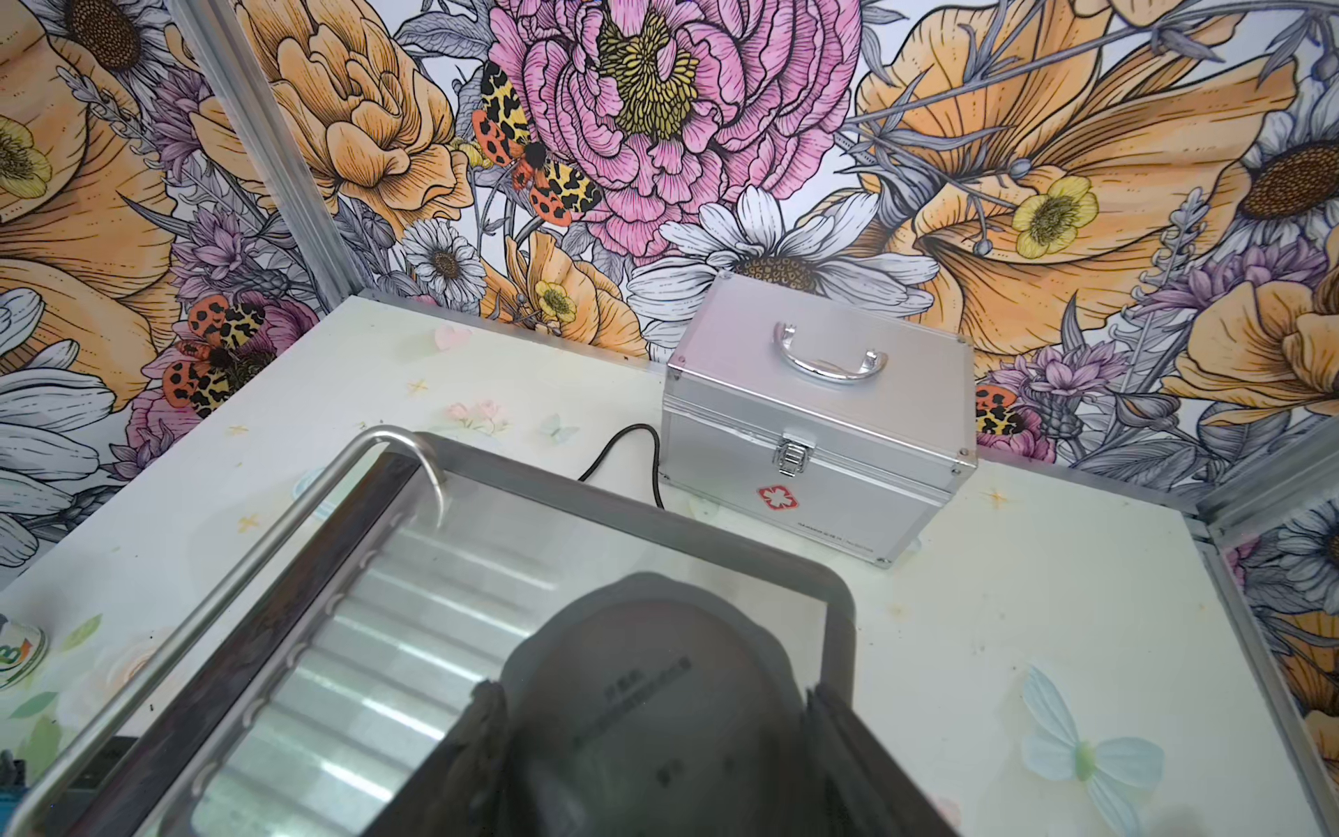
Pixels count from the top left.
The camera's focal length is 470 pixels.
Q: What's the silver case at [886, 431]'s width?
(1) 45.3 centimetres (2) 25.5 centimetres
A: (2) 25.5 centimetres
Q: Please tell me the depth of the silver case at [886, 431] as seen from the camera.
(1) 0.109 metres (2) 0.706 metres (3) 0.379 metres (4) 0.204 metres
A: (3) 0.379 metres
